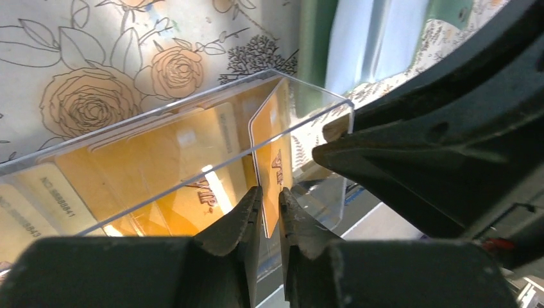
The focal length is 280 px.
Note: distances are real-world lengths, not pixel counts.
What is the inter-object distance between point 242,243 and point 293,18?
138 millimetres

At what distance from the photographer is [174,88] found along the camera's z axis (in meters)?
0.141

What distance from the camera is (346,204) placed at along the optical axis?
319 mm

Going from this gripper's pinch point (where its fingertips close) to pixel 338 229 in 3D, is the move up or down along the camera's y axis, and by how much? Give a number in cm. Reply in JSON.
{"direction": "down", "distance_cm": 7.0}

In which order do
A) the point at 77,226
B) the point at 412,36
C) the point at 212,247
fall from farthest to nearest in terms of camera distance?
the point at 412,36, the point at 77,226, the point at 212,247

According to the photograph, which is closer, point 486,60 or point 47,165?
point 486,60

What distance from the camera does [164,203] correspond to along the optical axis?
0.447ft

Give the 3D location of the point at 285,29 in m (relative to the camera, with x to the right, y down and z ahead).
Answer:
(0.007, -0.075, 0.163)

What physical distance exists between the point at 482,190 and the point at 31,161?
179 millimetres

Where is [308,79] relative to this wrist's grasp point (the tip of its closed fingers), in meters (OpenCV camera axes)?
(0.025, -0.069, 0.029)

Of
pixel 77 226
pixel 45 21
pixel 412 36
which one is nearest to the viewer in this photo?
pixel 45 21

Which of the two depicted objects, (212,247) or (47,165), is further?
(47,165)

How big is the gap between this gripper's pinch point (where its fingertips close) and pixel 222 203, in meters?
0.027

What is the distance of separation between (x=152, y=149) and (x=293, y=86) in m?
0.087

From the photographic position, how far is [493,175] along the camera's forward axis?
0.088 metres

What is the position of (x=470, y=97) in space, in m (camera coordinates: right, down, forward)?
(0.058, -0.018, 0.081)

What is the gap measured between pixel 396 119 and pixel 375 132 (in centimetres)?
1.6

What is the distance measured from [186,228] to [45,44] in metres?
0.100

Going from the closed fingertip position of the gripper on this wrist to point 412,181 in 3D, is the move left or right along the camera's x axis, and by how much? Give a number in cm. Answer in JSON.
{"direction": "right", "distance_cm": 6.2}

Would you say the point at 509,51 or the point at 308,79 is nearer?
the point at 509,51

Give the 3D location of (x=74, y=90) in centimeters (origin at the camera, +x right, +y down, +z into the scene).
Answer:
(-8.5, -2.8, 11.6)

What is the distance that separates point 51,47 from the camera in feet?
0.344

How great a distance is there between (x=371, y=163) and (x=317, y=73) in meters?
0.081

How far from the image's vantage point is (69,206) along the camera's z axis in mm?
120

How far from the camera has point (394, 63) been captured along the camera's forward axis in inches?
8.82

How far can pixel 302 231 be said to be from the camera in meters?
0.085

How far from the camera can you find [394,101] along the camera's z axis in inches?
4.81
